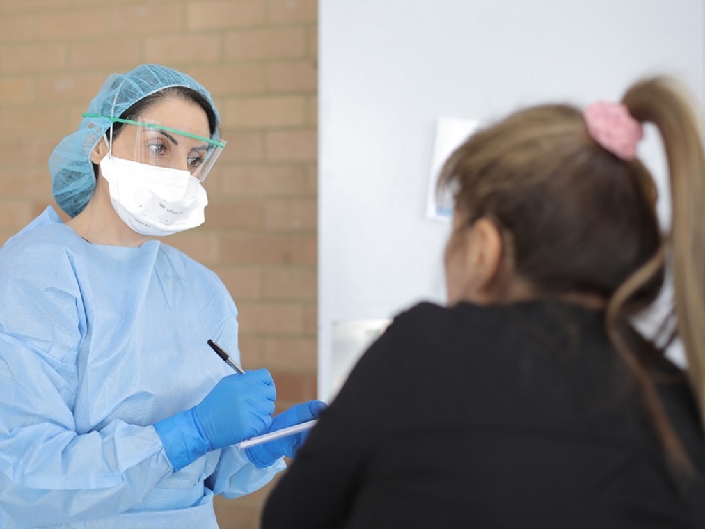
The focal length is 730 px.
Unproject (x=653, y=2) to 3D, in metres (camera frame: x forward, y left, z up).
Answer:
(1.48, -0.60, 0.53)

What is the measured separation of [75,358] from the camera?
116 centimetres

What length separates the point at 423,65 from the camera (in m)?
1.51

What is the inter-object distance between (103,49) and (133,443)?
1450mm

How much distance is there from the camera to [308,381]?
202 cm

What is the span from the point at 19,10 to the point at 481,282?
2.05 m

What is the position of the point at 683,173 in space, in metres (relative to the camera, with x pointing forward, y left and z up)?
(0.66, -0.30, 0.08)

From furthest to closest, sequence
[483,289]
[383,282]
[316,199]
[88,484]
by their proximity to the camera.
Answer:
[316,199], [383,282], [88,484], [483,289]

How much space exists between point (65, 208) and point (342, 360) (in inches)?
25.8

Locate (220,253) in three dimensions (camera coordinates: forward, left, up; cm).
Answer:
(208, 38, 3)

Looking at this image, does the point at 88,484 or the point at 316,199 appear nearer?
the point at 88,484

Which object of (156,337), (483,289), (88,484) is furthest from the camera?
(156,337)

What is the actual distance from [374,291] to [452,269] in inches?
30.4

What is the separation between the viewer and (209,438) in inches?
45.0

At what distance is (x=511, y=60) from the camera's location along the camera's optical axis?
1505mm

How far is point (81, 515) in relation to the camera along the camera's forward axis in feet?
3.61

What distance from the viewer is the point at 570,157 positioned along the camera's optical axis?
666mm

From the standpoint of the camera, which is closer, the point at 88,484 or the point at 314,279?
the point at 88,484

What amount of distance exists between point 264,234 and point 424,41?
2.50 feet

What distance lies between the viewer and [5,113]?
7.34 ft

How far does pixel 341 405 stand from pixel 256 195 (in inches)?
56.9

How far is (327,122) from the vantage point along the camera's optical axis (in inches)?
60.0

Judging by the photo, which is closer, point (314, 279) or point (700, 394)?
point (700, 394)
